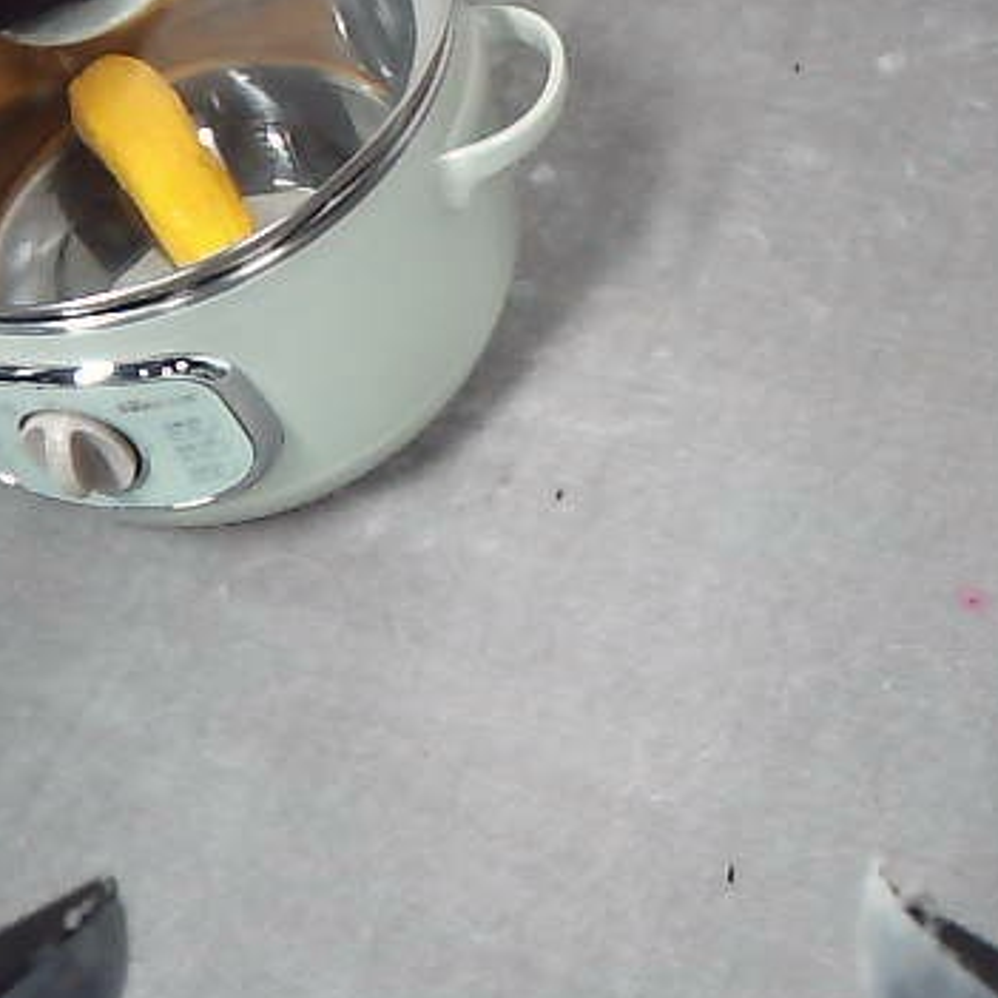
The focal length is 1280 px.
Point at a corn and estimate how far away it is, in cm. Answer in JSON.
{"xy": [157, 157], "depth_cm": 48.0}
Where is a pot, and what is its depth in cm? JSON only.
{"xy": [348, 299], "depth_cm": 42.3}
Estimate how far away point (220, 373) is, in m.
0.418
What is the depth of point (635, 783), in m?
0.447
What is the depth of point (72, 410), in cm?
42.3
